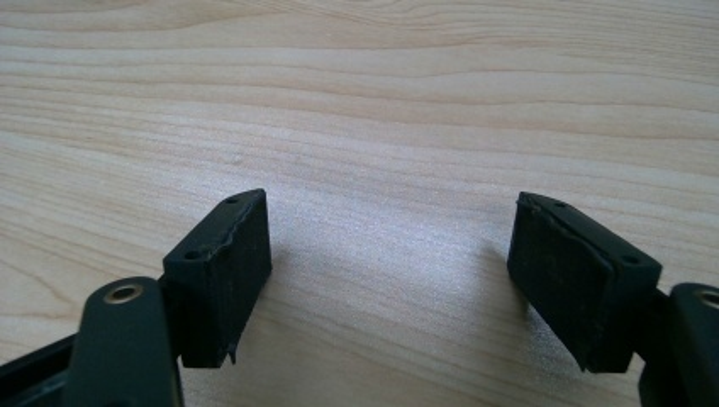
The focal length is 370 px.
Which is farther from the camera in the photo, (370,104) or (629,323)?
(370,104)

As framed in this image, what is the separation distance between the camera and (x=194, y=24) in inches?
6.06

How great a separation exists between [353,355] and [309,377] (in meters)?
0.012

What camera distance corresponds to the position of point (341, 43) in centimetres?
14.9

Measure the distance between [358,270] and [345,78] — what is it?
0.246 feet

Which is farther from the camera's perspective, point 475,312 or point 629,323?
point 475,312

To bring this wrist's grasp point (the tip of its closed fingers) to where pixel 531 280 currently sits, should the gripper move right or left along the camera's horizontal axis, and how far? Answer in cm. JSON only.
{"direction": "right", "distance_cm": 3.0}

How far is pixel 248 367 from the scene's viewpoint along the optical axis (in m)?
0.091

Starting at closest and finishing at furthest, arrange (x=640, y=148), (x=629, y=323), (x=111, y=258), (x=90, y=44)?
(x=629, y=323) → (x=111, y=258) → (x=640, y=148) → (x=90, y=44)

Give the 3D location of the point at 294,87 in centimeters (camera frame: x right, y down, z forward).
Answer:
(-2.4, -4.3, 13.7)

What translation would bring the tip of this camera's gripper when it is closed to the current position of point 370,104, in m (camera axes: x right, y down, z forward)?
(-0.005, -0.042, 0.021)

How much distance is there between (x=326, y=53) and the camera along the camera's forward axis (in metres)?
0.146

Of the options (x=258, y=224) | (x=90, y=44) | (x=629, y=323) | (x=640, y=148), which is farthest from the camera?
(x=90, y=44)

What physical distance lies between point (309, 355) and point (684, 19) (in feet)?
0.664

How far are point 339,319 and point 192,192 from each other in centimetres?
6.1

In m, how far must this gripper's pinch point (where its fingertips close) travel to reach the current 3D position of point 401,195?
0.010

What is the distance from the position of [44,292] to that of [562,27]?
0.205m

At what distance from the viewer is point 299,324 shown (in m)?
0.096

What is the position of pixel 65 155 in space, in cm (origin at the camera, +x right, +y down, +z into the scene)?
(-9.8, -1.6, 12.2)

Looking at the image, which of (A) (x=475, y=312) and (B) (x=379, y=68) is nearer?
(A) (x=475, y=312)

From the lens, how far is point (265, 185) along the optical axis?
116 mm

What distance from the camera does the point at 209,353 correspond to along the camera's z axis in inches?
2.59

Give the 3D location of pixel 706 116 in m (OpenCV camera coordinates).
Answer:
(0.125, -0.031, 0.132)

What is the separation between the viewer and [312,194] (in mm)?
115

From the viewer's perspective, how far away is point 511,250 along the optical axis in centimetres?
10.0

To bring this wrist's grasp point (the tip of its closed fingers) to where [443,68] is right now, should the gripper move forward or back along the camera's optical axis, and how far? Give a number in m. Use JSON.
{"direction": "forward", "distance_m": 0.030}

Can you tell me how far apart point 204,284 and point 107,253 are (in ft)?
0.210
